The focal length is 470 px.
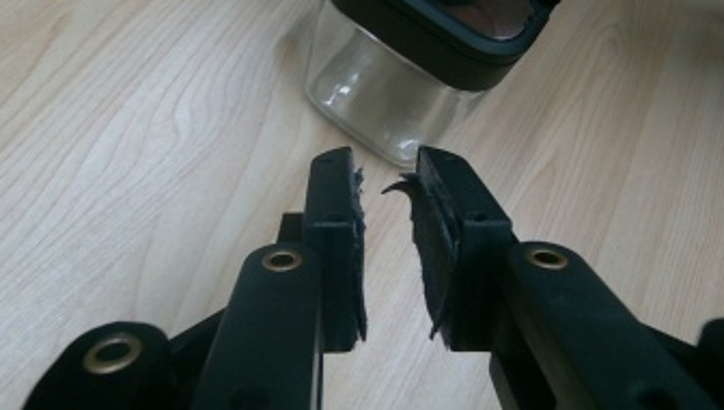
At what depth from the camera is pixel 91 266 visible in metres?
0.17

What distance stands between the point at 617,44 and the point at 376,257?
21.0 centimetres

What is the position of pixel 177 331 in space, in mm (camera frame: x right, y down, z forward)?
(-69, 47, 174)

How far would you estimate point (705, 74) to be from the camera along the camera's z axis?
29.2 cm

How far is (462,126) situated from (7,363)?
0.694ft

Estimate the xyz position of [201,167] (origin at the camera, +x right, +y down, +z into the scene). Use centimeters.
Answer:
(-6.9, -1.6, 19.8)

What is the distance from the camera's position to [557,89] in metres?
0.26

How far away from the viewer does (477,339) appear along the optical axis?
8.5 cm

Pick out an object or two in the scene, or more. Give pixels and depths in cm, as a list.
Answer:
- jar (412,74): 16.0 cm

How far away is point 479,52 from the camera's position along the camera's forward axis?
14.0 centimetres

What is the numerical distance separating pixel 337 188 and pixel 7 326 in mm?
145

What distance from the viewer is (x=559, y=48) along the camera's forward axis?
272 millimetres

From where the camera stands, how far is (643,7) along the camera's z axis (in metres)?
0.30

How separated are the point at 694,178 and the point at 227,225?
9.79 inches

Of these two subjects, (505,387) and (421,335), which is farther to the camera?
(421,335)

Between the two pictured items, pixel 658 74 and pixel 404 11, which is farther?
pixel 658 74

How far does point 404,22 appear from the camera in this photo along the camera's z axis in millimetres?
145

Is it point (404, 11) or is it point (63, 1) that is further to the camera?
point (63, 1)
